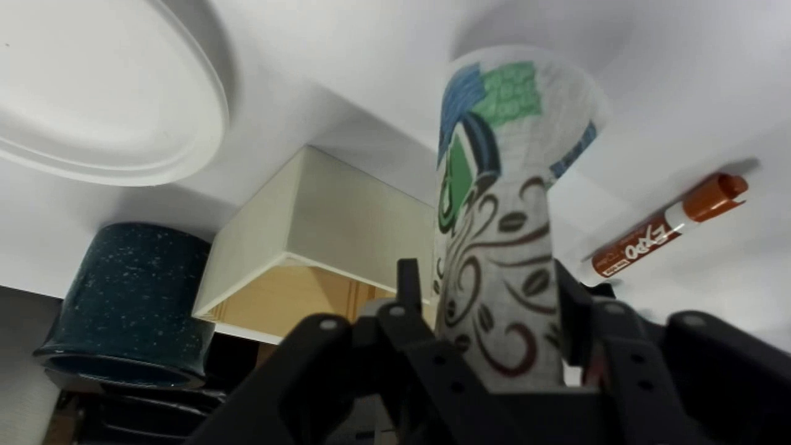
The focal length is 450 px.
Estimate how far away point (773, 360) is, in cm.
10.2
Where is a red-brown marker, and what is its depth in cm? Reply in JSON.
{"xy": [668, 225], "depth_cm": 25.5}
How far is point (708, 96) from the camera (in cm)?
19.5
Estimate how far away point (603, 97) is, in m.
0.20
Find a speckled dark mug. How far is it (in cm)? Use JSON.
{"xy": [136, 296], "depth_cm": 29.3}
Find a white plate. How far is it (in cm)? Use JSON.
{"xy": [93, 93], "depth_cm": 21.5}
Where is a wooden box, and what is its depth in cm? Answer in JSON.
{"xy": [364, 216], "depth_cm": 24.3}
